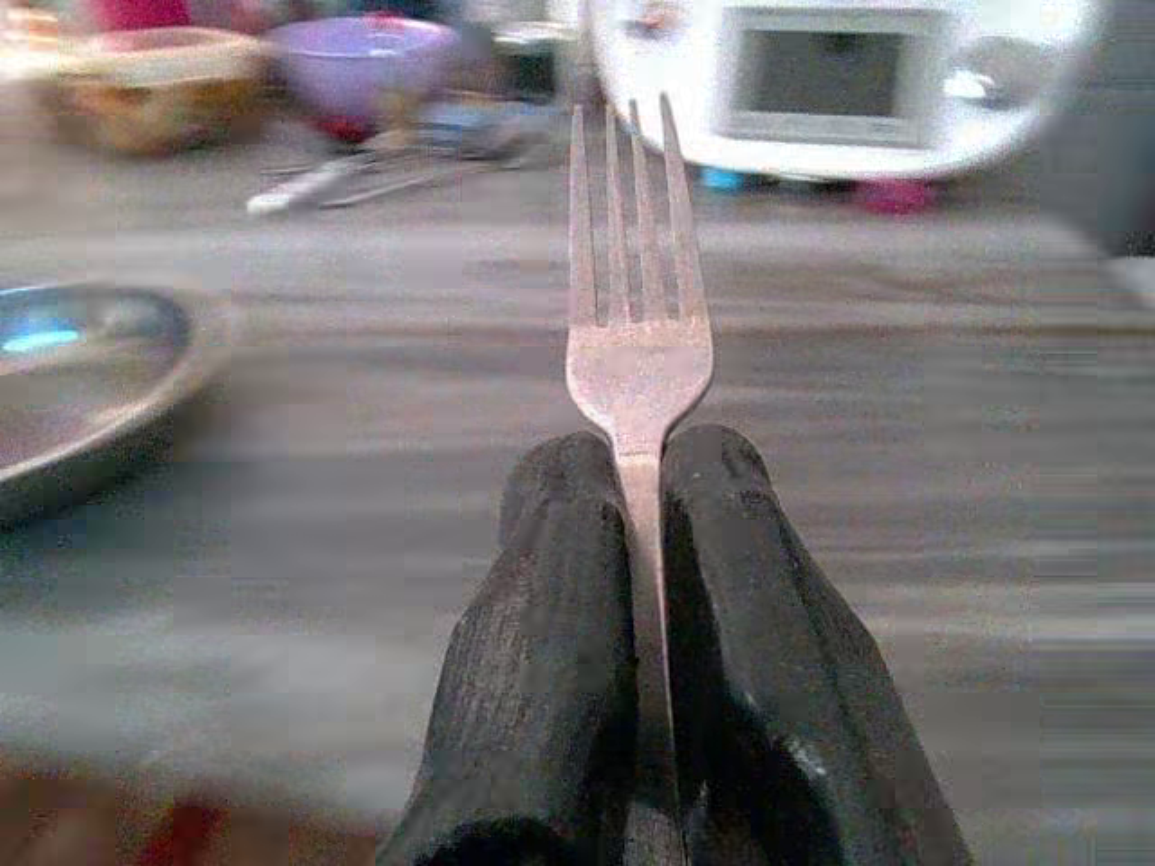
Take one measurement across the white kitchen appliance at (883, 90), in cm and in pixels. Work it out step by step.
Physical size ≈ 25.9 cm
Endpoints: (605, 90), (1071, 90)
Size in pixels = 1071 − 605 = 466 px
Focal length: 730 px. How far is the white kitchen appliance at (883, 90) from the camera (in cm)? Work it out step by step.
Distance = focal length × physical size / size in pixels = 730 × 25.9 / 466 = 40.6 cm
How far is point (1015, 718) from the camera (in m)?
0.147
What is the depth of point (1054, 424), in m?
0.234
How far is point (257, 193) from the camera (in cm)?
46.9
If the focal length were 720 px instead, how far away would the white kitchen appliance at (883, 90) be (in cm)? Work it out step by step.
Distance = focal length × physical size / size in pixels = 720 × 25.9 / 466 = 40.0 cm
